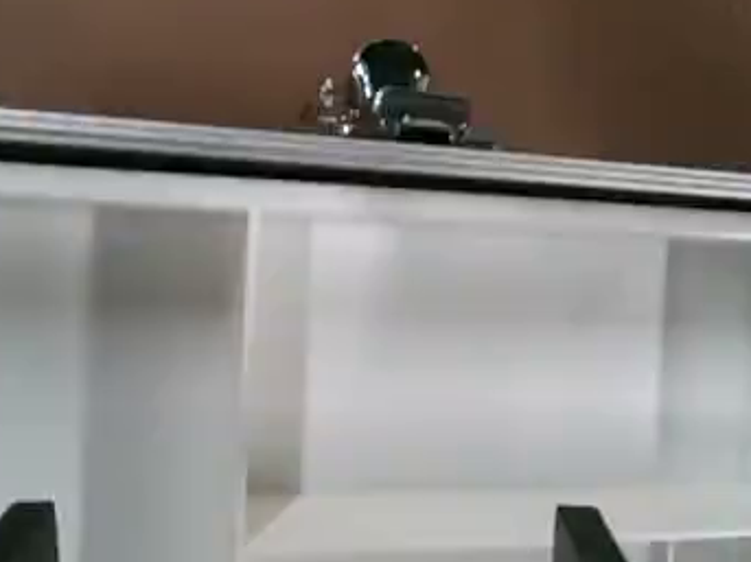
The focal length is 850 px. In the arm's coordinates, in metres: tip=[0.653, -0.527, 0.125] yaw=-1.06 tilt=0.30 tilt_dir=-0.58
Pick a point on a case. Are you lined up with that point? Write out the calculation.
Case: at (305, 375)
Where the gripper would land: (275, 463)
Offset right in the picture ≈ 0.007 m
Offset up in the picture ≈ 0.021 m
Picture right, in the arm's axes = (cos(yaw), sin(yaw)) = (cos(-1.06), sin(-1.06)) = (0.489, -0.872)
Picture up, in the arm's axes = (-sin(yaw), cos(yaw)) = (0.872, 0.489)
Move = offset right × picture right + offset up × picture up = 0.007 × (0.489, -0.872) + 0.021 × (0.872, 0.489) = (0.022, 0.004) m
Goal = tip + move = (0.653, -0.527) + (0.022, 0.004) = (0.675, -0.523) m
Distance to move = √(0.022² + 0.004²) = 0.022 m
Lined up (within 0.02 m)? 0.022 ≥ 0.02, so no
